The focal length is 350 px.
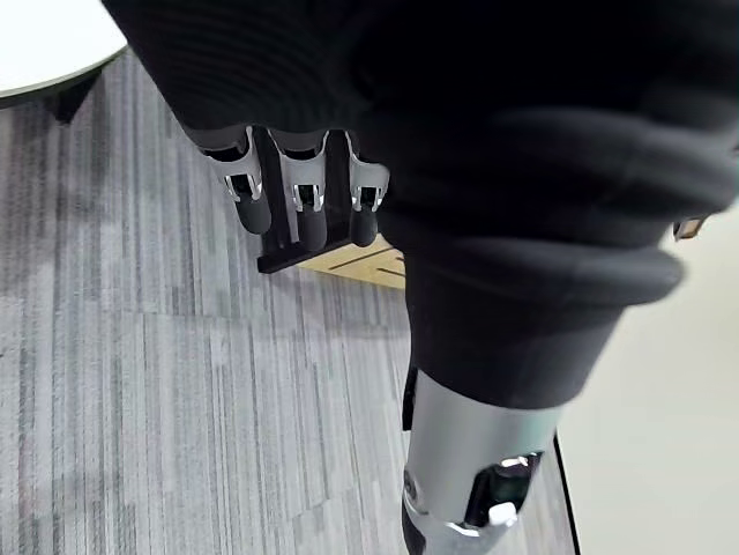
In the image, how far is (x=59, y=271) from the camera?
0.572 metres

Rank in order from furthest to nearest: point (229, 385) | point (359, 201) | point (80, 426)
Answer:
1. point (229, 385)
2. point (80, 426)
3. point (359, 201)

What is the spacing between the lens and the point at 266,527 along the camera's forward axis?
0.767 meters

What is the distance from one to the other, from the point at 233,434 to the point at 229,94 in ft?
2.682

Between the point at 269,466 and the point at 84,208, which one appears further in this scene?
the point at 269,466

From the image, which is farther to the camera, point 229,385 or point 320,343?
point 320,343

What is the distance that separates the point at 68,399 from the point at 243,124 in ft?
2.236

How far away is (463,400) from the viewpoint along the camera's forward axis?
0.060m

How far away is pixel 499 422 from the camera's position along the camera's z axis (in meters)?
0.058

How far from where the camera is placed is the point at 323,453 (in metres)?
0.939

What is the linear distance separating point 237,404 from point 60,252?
16.97 inches

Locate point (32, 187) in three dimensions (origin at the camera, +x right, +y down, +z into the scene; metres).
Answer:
(-0.571, -0.169, 0.563)

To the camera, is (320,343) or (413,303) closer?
(413,303)

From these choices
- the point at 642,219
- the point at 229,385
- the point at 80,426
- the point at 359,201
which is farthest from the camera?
the point at 229,385

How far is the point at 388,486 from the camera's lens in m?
1.127

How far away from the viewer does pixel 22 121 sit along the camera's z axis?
0.564 meters

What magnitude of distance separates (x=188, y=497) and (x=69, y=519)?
0.600 ft

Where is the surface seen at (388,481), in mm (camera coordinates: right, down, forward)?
(33, 625, 1133)

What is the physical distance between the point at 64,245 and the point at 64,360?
19.2cm

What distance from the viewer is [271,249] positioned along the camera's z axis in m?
0.933

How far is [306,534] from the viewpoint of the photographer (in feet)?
2.774

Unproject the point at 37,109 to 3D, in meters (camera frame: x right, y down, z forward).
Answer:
(-0.587, -0.312, 0.583)

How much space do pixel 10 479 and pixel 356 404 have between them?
2.498ft
